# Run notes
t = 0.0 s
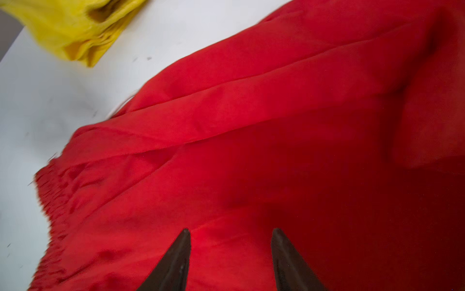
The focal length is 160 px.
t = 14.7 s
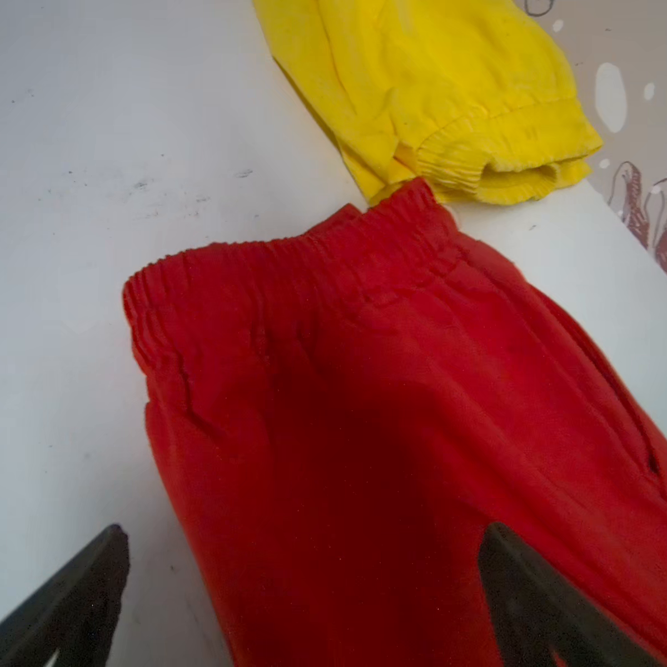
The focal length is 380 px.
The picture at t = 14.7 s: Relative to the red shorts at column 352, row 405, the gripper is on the left.
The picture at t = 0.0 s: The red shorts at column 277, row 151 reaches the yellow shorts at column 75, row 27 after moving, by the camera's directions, 10.9 inches to the left, 6.7 inches up and 3.4 inches forward.
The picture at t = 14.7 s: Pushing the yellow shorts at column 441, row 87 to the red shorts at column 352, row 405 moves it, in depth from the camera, closer
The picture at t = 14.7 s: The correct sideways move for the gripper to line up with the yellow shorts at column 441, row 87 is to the right.
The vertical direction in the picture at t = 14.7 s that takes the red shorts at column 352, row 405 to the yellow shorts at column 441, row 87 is up.
